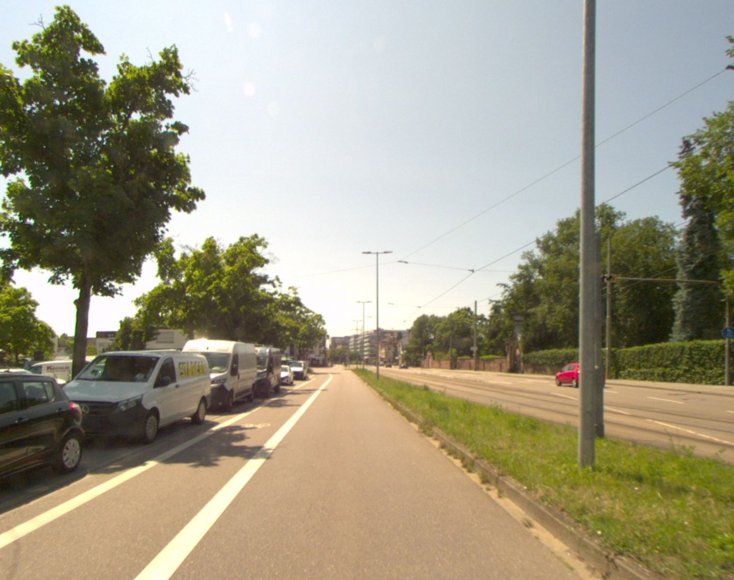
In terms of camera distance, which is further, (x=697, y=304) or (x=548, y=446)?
(x=697, y=304)

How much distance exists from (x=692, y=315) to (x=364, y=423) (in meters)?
27.2

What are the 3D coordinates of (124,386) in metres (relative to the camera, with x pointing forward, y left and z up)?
(9.23, 4.96, -1.94)

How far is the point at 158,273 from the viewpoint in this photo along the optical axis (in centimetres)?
1949

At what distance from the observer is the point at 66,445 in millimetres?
6457

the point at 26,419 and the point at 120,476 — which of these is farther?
the point at 120,476

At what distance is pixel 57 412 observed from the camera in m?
6.40

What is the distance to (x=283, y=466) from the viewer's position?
24.1ft

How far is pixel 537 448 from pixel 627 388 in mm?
23827

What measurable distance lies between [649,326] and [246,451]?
52484mm

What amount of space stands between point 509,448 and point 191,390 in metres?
7.60

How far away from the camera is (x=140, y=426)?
851cm

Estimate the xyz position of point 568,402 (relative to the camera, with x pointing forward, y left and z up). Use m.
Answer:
(19.46, -8.16, -4.66)

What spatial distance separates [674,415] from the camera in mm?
15031

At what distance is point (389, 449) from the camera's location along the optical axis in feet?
28.7

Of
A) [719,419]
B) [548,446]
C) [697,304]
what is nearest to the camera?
[548,446]

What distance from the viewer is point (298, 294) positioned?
31.4 meters

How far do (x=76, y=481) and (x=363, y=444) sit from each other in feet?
16.9

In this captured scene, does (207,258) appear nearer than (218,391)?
No

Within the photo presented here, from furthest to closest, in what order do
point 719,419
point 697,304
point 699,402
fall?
point 697,304 > point 699,402 > point 719,419

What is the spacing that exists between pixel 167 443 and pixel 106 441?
7.80 ft

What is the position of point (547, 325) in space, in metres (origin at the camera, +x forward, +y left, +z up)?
(50.83, -18.58, -3.87)

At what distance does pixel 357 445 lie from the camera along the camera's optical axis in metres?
9.20
